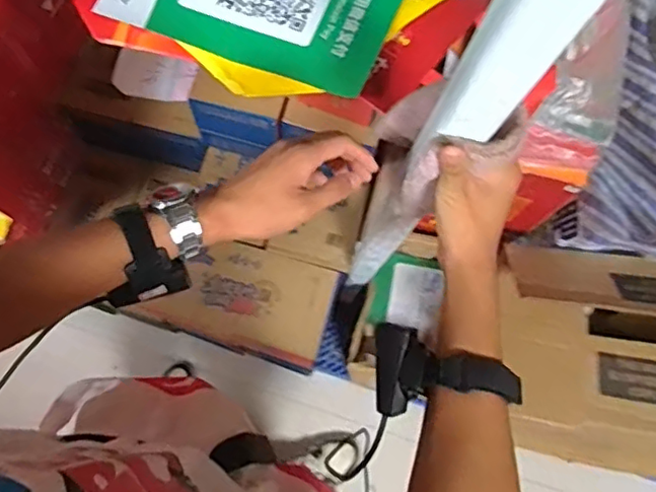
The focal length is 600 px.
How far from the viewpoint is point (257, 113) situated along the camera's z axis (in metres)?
1.047

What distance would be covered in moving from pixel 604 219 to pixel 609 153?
187mm

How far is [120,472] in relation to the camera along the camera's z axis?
0.359 meters

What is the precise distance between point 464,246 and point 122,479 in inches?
11.92

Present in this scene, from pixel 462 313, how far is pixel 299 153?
185mm

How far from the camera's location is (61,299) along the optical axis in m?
0.456

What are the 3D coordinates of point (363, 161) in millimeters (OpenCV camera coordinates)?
(31, -81, 553)

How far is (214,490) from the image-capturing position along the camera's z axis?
45.6cm

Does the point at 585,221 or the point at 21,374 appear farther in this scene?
the point at 21,374

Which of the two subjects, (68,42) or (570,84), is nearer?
(570,84)

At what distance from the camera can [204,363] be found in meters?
1.865

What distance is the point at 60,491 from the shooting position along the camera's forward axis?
29.8cm

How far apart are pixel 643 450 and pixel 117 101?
128.9cm

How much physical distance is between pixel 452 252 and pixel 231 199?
187 mm

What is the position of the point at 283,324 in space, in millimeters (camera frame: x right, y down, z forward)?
(-91, 140, 1182)

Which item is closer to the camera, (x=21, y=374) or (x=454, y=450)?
(x=454, y=450)

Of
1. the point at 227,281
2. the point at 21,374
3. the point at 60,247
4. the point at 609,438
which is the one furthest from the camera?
the point at 21,374

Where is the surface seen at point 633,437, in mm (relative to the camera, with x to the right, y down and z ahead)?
(579, 353, 1289)

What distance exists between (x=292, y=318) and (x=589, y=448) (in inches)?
26.86

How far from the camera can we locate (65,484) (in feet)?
1.006

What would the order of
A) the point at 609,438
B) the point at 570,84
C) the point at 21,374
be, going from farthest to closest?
the point at 21,374 > the point at 609,438 > the point at 570,84

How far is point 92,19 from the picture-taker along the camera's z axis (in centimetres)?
82.0

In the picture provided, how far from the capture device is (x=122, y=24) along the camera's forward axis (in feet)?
2.715
